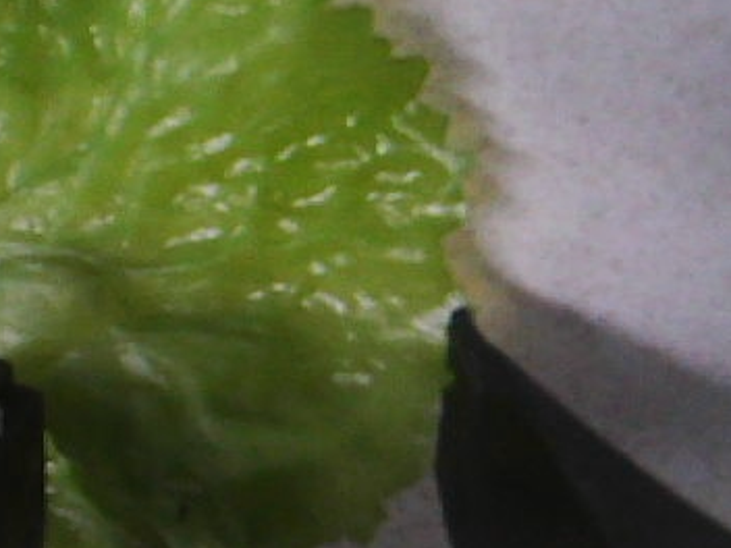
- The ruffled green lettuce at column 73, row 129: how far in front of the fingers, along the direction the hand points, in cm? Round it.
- 3 centimeters
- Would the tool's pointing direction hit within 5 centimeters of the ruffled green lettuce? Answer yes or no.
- yes
